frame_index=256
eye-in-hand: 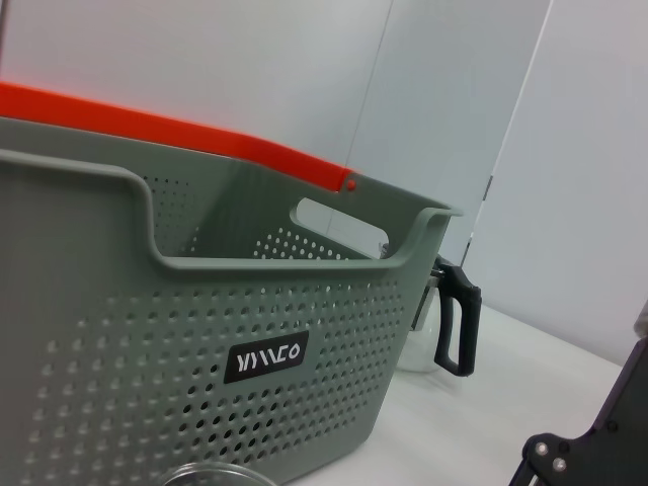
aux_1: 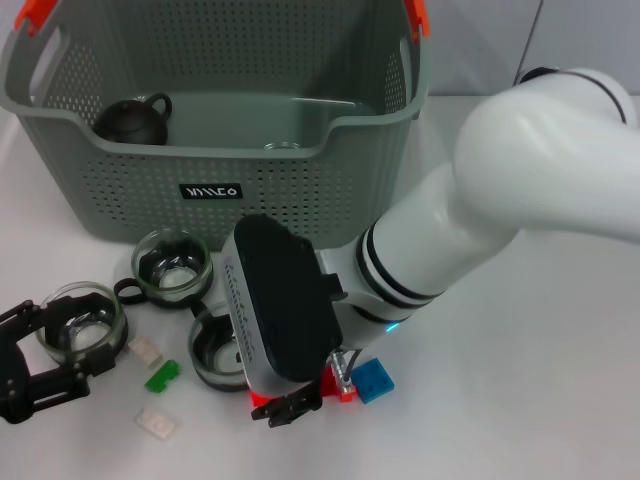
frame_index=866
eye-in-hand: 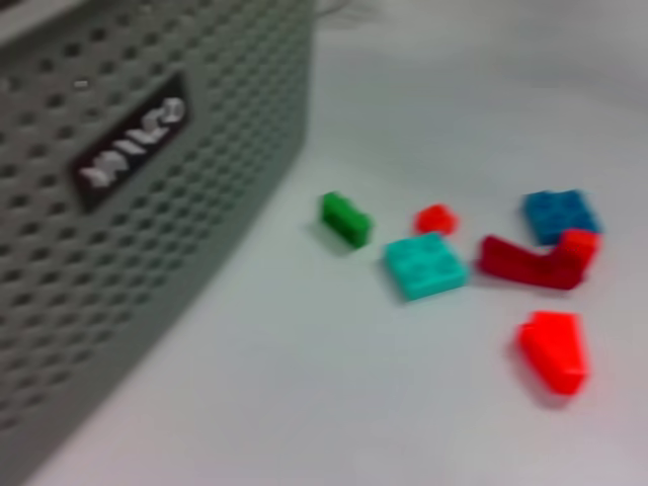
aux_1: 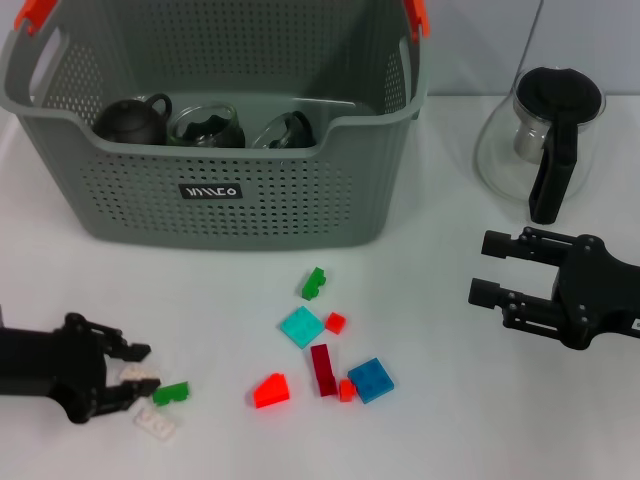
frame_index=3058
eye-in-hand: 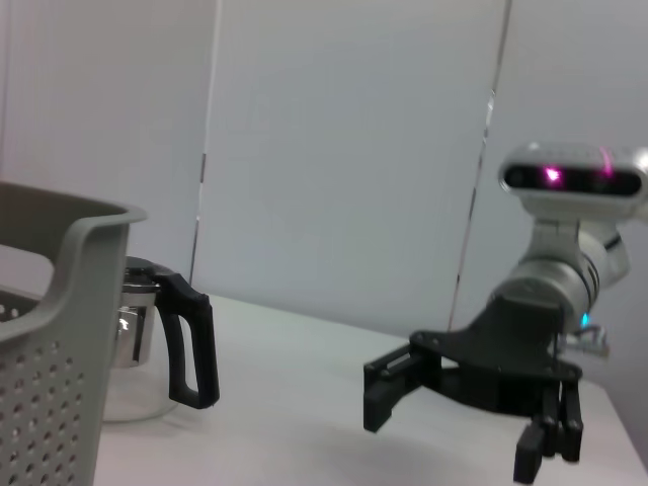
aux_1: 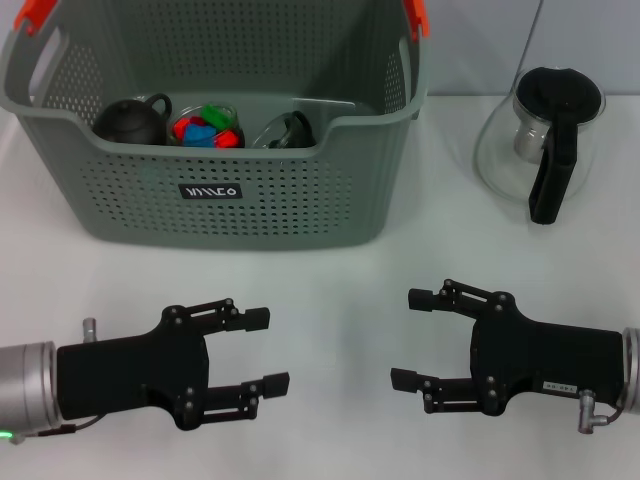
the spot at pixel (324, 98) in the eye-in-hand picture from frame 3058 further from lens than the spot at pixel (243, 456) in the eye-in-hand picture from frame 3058 Yes.
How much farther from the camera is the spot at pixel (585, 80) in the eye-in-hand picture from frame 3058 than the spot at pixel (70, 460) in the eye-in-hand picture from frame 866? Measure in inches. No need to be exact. 22 inches.
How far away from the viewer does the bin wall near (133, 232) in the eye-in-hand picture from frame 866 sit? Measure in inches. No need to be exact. Approx. 9 inches.
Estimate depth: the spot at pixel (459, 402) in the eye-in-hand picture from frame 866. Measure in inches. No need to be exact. Approx. 10 inches.
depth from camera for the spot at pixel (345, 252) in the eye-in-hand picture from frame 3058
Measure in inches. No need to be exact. Approx. 35 inches.
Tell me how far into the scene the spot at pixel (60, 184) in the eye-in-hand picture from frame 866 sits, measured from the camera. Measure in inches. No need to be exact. Approx. 7 inches.
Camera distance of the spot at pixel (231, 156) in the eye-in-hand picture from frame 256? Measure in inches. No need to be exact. Approx. 23 inches.
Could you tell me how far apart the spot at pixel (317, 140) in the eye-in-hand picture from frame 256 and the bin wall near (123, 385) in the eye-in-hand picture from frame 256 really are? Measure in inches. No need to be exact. Approx. 18 inches.
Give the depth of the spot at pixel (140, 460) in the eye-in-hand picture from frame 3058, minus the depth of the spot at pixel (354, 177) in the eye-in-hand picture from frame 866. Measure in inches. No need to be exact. 3 inches.
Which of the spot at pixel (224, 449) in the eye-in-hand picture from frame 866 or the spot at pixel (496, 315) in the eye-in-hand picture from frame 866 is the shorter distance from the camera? The spot at pixel (224, 449) in the eye-in-hand picture from frame 866.
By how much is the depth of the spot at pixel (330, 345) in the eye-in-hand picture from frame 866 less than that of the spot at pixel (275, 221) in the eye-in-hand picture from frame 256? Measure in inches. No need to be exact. 12 inches.
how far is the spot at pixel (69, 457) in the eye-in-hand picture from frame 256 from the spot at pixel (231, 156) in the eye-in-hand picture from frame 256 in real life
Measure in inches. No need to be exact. Approx. 14 inches.
